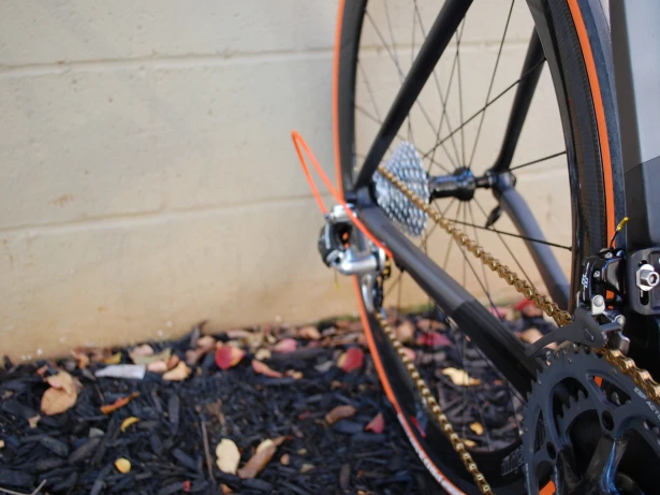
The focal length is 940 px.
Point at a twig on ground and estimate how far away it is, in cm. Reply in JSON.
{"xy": [207, 451], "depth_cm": 105.1}
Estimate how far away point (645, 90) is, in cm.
66.8
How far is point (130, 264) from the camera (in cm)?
118.7
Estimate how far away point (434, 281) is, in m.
0.878
